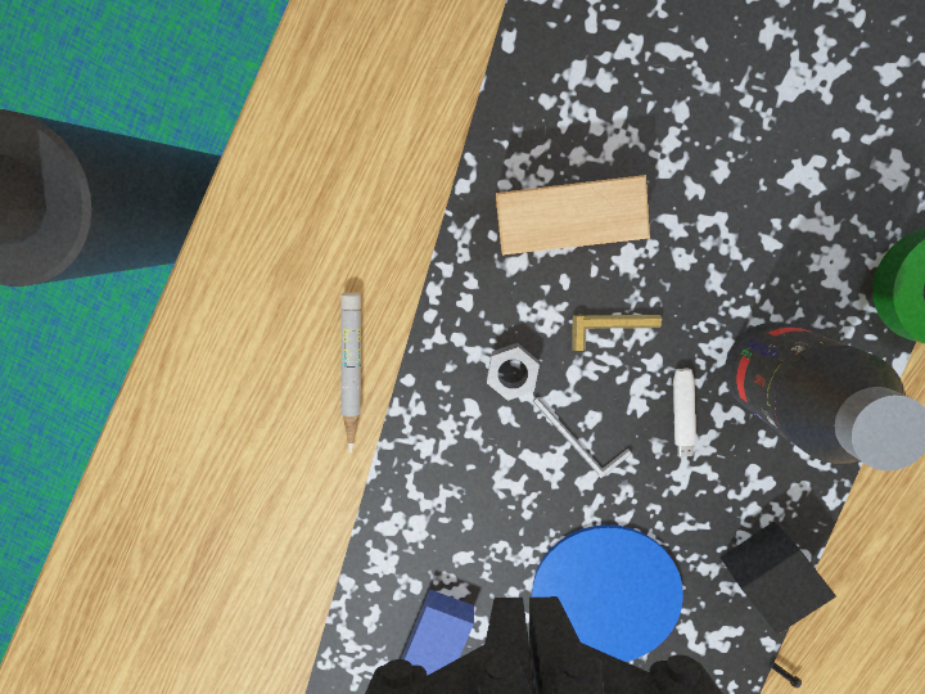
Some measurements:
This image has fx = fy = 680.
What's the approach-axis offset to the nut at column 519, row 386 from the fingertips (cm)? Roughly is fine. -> Roughly 24 centimetres.
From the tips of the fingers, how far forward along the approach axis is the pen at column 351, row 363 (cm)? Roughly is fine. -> 25 centimetres forward.
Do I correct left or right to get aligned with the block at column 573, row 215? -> That's right.
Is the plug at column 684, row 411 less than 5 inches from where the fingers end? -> no
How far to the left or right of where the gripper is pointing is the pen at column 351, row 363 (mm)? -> It comes to 75 millimetres to the left.
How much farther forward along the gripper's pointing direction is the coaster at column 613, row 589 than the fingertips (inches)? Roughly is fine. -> Looks like 10 inches.
